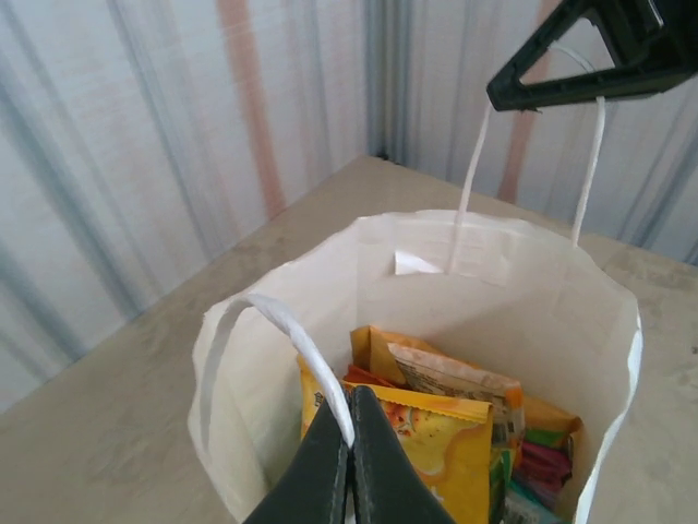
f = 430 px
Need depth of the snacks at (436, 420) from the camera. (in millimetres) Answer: 223 mm
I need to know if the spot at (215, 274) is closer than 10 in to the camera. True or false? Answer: False
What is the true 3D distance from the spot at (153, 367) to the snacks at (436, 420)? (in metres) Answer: 0.401 m
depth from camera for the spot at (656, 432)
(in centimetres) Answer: 41.7 cm
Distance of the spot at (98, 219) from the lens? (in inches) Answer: 18.9 in
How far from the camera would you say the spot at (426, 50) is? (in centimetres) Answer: 71.1 cm
